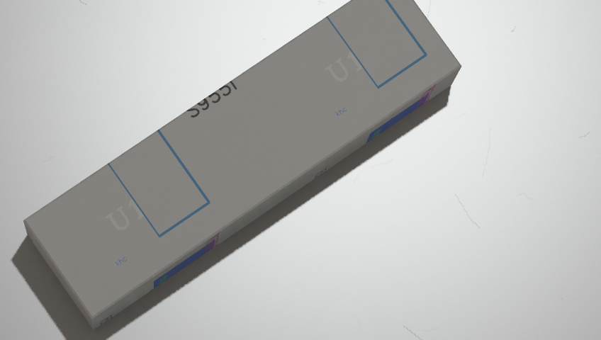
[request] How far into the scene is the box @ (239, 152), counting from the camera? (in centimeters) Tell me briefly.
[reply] Estimated at 100.6 cm.
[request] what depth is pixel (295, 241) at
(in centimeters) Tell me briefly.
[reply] Estimated at 103.8 cm.
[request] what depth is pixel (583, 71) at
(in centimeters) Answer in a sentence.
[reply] It's 106.0 cm away.
